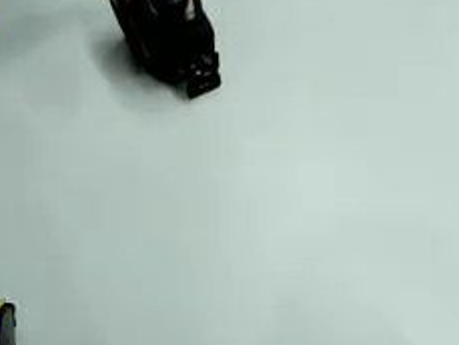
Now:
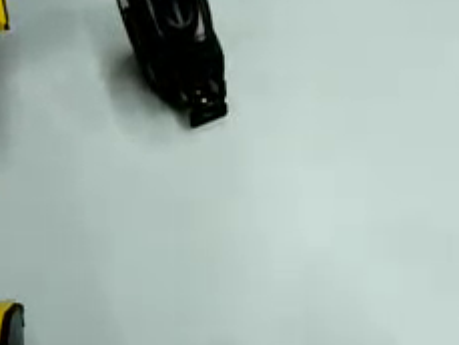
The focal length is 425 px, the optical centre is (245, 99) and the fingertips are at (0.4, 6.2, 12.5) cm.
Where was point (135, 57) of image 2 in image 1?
[126, 41]
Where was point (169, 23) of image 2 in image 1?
[163, 0]
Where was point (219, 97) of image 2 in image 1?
[213, 69]
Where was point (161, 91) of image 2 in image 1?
[154, 70]
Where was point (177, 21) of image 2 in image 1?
out of view
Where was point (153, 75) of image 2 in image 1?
[147, 54]
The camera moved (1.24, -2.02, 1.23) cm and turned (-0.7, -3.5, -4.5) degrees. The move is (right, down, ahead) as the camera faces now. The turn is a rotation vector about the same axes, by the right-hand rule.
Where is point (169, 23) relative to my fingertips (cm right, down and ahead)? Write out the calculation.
Match in image 1: (163, 0)
Lens distortion: small
With the camera's turn undone = (163, 0) rotated by (0.7, 3.5, 4.5) degrees = (198, -10)
Disparity in y = -10 - 23 = -33 px
Pixels from centre = -10 - 99 = -109 px
Depth = (focal length · move down - pixels from centre · move ahead) / disparity = (425 · (-2.02) - (-109) · 1.23) / (-33) = (-858.5 - (-134.07)) / (-33) = -724.43 / (-33) = 22.0 cm
Right of the camera = (x - centre x) · depth / focal length = (169 - 245) · 22.0 / 425 = -3.9 cm
Down from the camera = (y - centre y) · depth / focal length = (23 - 99) · 22.0 / 425 = -3.9 cm
Offset = (right, down, depth) - fingertips = (-3.9, -3.9, 22.0) - (0.4, 6.2, 12.5) = (-4.3, -10.1, 9.5) cm
Between the fingers? no
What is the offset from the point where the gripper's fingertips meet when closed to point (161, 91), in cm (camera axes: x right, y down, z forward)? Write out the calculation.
Match in image 1: (154, 70)
Lens distortion: small
With the camera's turn undone = (154, 70) rotated by (0.7, 3.5, 4.5) degrees = (183, 59)
Disparity in y = 59 - 91 = -32 px
Pixels from centre = 59 - 99 = -40 px
Depth = (focal length · move down - pixels from centre · move ahead) / disparity = (425 · (-2.02) - (-40) · 1.23) / (-32) = (-858.5 - (-49.2)) / (-32) = -809.3 / (-32) = 25.3 cm
Right of the camera = (x - centre x) · depth / focal length = (161 - 245) · 25.3 / 425 = -5.0 cm
Down from the camera = (y - centre y) · depth / focal length = (91 - 99) · 25.3 / 425 = -0.5 cm
Offset = (right, down, depth) - fingertips = (-5.0, -0.5, 25.3) - (0.4, 6.2, 12.5) = (-5.4, -6.7, 12.8) cm
Between the fingers? no
